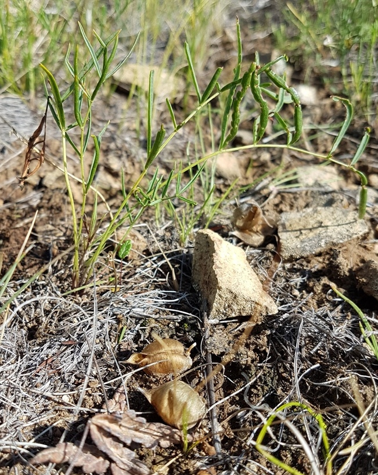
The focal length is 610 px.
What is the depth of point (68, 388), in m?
0.225
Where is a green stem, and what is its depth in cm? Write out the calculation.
Pixel: (72, 209)
Opposite edges: (63, 129), (76, 282)
Span in pixels = √((76 - 63)² + (282 - 129)²) = 154 px
Physical span ≈ 6.0 cm
Distance from the camera = focal length · physical span / span in pixels = 610 · 6.0 / 154 = 23.8 cm
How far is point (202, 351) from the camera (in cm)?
23.7
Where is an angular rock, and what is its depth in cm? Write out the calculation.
Pixel: (226, 279)
Opposite edges: (196, 235), (258, 321)
Span in pixels = √((258 - 196)² + (321 - 235)²) = 106 px
Physical span ≈ 4.2 cm
Distance from the camera = focal length · physical span / span in pixels = 610 · 4.2 / 106 = 24.2 cm
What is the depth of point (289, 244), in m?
0.274
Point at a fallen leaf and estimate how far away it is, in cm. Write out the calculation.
Pixel: (114, 442)
Opposite edges: (31, 461), (192, 436)
Span in pixels = √((192 - 31)² + (461 - 436)²) = 163 px
Physical span ≈ 5.5 cm
Distance from the camera = focal length · physical span / span in pixels = 610 · 5.5 / 163 = 20.6 cm
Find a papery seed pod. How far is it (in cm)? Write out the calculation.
Pixel: (164, 356)
Opposite edges: (125, 362), (190, 356)
Span in pixels = √((190 - 125)² + (362 - 356)²) = 65 px
Physical span ≈ 2.5 cm
Distance from the camera = focal length · physical span / span in pixels = 610 · 2.5 / 65 = 23.5 cm
